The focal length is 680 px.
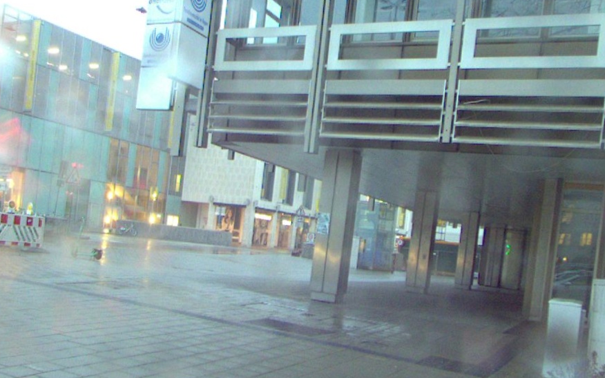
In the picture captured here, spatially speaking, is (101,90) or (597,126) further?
(101,90)

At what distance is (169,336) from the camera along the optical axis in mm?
8063

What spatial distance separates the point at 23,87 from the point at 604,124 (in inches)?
2198

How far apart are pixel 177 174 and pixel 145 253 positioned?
5152 cm

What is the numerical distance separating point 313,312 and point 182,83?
4954 millimetres

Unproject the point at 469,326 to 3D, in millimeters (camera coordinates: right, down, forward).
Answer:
(3089, 2480, 12848)

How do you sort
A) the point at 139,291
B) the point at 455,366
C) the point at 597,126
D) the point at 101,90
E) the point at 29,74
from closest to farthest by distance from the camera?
the point at 455,366 < the point at 597,126 < the point at 139,291 < the point at 29,74 < the point at 101,90

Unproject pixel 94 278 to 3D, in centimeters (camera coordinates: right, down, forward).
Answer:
(-426, 176, 1361)

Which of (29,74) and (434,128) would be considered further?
(29,74)

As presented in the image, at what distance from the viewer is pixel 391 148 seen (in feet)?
44.6

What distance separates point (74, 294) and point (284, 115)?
5.86m

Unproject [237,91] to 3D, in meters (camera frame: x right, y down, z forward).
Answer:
(-1.34, -1.87, 13.83)

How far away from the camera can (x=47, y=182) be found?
24562 millimetres

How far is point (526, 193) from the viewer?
18854 millimetres

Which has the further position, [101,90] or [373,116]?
[101,90]

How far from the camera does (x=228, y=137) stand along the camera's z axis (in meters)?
15.0

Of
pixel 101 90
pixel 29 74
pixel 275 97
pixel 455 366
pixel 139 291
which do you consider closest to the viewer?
pixel 455 366

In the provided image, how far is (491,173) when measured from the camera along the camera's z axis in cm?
1548

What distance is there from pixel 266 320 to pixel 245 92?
16.3 feet

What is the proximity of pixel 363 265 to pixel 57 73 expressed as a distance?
117ft

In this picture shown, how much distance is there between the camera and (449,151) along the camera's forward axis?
13.1 m

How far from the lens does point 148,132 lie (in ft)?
242

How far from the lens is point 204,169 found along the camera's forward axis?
257ft
